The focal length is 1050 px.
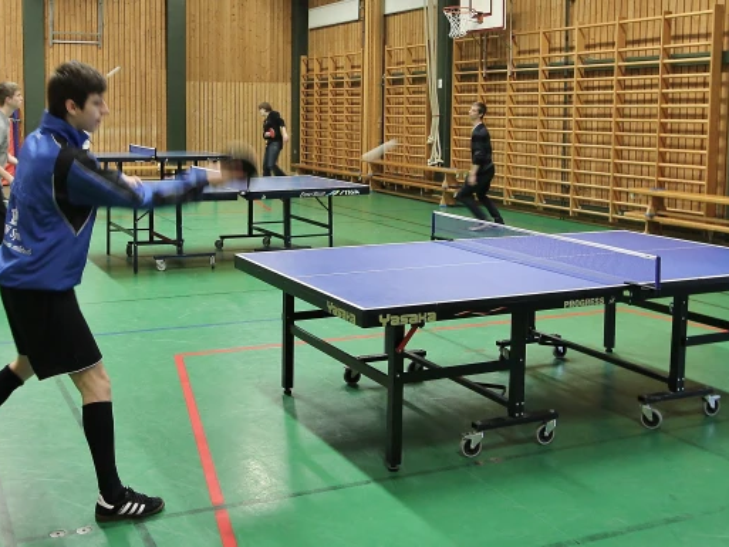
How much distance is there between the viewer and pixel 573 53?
13.8 m

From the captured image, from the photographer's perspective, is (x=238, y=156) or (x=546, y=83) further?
(x=546, y=83)

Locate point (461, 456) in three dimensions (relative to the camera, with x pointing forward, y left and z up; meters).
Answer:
(4.62, -0.42, -0.80)

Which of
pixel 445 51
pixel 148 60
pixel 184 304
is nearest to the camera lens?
pixel 184 304

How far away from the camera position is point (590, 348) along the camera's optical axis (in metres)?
6.20

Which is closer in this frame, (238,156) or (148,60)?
(238,156)

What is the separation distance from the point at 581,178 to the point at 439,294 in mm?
10428

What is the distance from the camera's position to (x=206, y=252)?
35.7 ft

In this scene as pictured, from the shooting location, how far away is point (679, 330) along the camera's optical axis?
5.19m

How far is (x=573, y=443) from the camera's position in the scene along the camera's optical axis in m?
4.84

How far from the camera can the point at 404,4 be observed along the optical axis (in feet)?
59.3

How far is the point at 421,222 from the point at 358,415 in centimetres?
903

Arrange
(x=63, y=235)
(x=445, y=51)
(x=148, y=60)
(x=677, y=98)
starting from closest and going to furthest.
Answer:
(x=63, y=235) < (x=677, y=98) < (x=445, y=51) < (x=148, y=60)

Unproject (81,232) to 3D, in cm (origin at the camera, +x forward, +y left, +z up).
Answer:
(351, 96, 14)

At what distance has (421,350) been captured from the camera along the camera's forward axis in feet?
21.1

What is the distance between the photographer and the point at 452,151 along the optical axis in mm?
17159

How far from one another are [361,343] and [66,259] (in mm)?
3434

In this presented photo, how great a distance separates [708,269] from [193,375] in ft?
9.09

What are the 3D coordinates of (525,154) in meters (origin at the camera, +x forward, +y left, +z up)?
(15.02, -2.26, 1.69)

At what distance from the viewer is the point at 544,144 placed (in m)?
14.8

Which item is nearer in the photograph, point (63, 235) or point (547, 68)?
point (63, 235)

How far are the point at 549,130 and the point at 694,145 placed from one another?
103 inches

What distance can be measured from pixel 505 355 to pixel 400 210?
9531 mm
